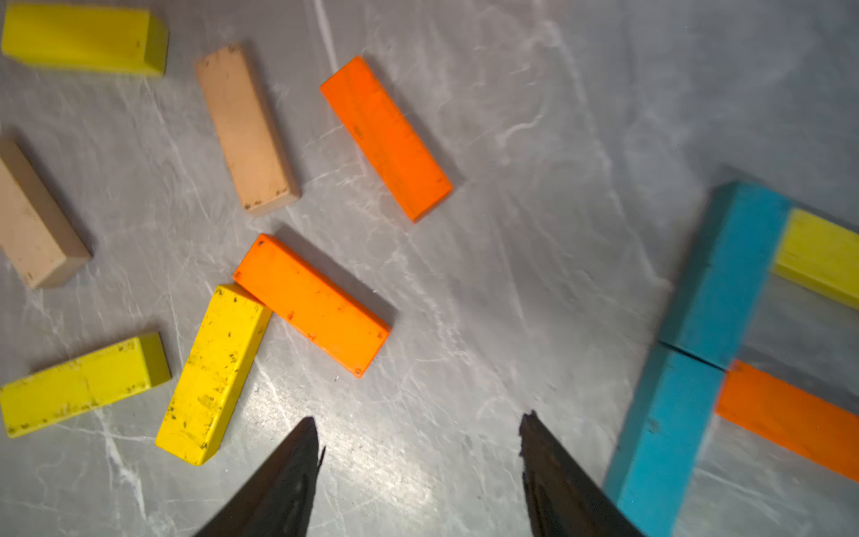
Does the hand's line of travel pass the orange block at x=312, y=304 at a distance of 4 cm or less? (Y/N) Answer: N
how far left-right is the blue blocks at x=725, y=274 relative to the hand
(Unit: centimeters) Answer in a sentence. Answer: I need to move sideways to line up with the blue blocks at x=725, y=274, and the move is 16 cm to the right.
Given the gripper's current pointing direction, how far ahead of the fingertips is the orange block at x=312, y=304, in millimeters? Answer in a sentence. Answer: The axial distance from the jaws to the orange block at x=312, y=304 is 76 mm.
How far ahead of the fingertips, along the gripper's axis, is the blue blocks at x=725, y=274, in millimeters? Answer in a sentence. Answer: The gripper's remaining advance to be level with the blue blocks at x=725, y=274 is 75 mm.
